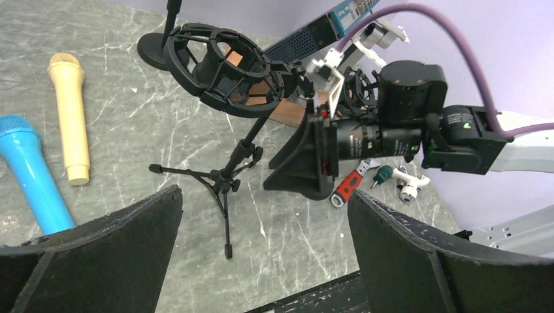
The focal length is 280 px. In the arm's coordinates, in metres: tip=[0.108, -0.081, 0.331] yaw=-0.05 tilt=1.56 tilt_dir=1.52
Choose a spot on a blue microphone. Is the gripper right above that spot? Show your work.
Blue microphone: pixel (19, 139)
Where the gripper would land: (163, 303)
Offset right in the picture ≈ -0.235 m
Offset up in the picture ≈ 0.166 m
Picture right, in the arm's axes = (cos(yaw), sin(yaw)) = (cos(-0.05), sin(-0.05)) = (0.999, -0.050)
Picture up, in the arm's axes = (-sin(yaw), cos(yaw)) = (0.050, 0.999)
Move = offset right × picture right + offset up × picture up = -0.235 × (0.999, -0.050) + 0.166 × (0.050, 0.999) = (-0.226, 0.178) m
Target = tip + move = (0.108, -0.081) + (-0.226, 0.178) = (-0.118, 0.097) m
Distance to move = √((-0.226)² + 0.178²) = 0.288 m
Lined up (within 0.02 m)? 0.288 ≥ 0.02, so no
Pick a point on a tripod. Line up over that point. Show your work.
Tripod: pixel (225, 184)
Where the gripper would land: (163, 303)
Offset right in the picture ≈ 0.046 m
Offset up in the picture ≈ 0.170 m
Picture right, in the arm's axes = (cos(yaw), sin(yaw)) = (cos(-0.05), sin(-0.05)) = (0.999, -0.050)
Picture up, in the arm's axes = (-sin(yaw), cos(yaw)) = (0.050, 0.999)
Move = offset right × picture right + offset up × picture up = 0.046 × (0.999, -0.050) + 0.170 × (0.050, 0.999) = (0.054, 0.168) m
Target = tip + move = (0.108, -0.081) + (0.054, 0.168) = (0.162, 0.087) m
Distance to move = √(0.054² + 0.168²) = 0.176 m
Lined up already (within 0.02 m)? 0.176 ≥ 0.02, so no
